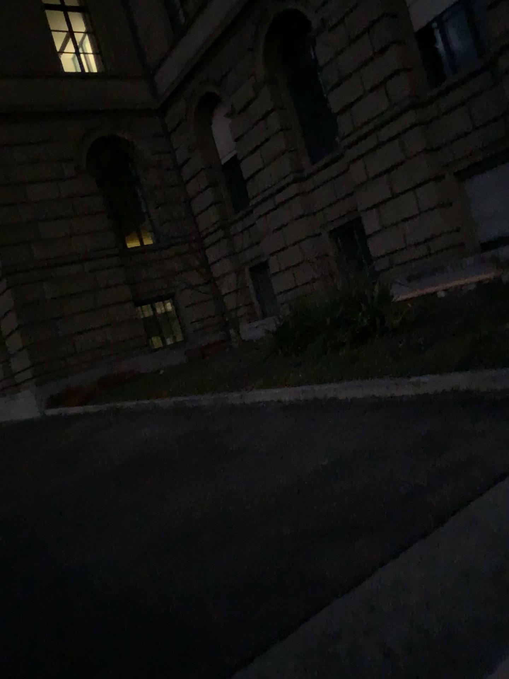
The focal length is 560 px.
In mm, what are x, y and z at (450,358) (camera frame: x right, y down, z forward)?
(1551, 203, 4410)

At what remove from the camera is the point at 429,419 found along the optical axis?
351 cm

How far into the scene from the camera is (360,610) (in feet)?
5.43

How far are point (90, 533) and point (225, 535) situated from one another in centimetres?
105

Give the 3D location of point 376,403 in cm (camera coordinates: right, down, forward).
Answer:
(97, 56, 443)

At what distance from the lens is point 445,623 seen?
148cm

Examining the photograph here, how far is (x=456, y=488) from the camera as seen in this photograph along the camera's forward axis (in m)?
2.31

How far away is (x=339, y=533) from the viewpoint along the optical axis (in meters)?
2.22

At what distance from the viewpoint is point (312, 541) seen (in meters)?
2.22

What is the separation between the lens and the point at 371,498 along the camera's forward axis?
2.49 metres

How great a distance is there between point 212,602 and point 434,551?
78 cm

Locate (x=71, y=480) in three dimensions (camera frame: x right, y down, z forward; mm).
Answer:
(-1548, 1260, 4789)

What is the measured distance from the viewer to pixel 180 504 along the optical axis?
3.26 m

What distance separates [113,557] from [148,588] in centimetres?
54

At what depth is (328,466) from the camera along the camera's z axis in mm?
3139
